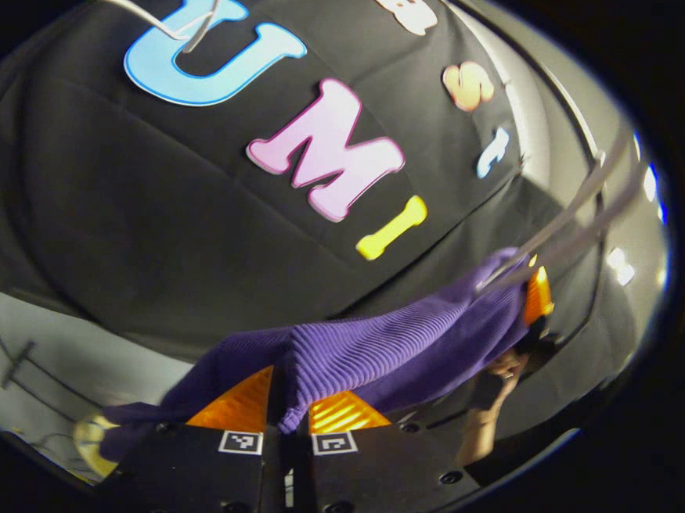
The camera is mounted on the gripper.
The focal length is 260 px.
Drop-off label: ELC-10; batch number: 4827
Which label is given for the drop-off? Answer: The drop-off label is ELC-10.
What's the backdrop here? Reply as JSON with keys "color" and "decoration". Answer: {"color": "black", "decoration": "colorful cutout letters"}
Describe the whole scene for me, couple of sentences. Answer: A gripper with orange fingers and black-and-white square markers is at the bottom of a fisheye view, with ribbed purple fabric stretched across in front of it. Behind it is a dark cloth-like backdrop with colorful cutout letters, including a blue U, a pink M and a yellow I. Part of a person's arm and hand shows at the lower right.
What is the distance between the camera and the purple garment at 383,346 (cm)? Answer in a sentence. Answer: From where the picture was taken, the purple garment at 383,346 is about 14.1 centimetres away.
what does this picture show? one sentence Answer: A wrist-camera view of a gripper at a piece of purple ribbed fabric, in front of a black backdrop with colorful letters on it.
